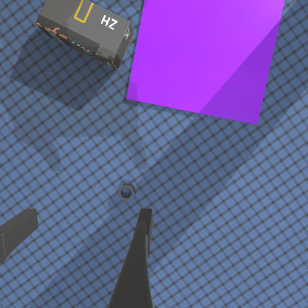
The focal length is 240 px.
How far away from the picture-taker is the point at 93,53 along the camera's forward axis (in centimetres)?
17.9

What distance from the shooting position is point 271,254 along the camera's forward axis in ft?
0.665

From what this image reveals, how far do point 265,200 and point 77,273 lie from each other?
0.562 feet

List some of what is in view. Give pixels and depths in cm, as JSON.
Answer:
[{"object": "box", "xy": [87, 29], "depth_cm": 17.7}, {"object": "nut", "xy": [126, 198], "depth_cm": 19.9}, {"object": "tile", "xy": [205, 56], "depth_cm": 19.4}]

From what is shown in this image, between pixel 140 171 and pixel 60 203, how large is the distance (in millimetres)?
73

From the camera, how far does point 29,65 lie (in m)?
0.201

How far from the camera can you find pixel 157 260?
20.7cm

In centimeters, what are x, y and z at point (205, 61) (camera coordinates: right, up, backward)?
(4.2, 7.5, -19.4)

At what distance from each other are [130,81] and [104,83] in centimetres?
2.1

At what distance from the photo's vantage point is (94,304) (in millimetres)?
211

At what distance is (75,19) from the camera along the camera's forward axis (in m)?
0.177

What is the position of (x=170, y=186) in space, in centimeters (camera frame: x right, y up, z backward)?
(1.4, -2.8, -20.3)

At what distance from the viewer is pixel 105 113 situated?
20.1 centimetres

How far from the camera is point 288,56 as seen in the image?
0.193 metres
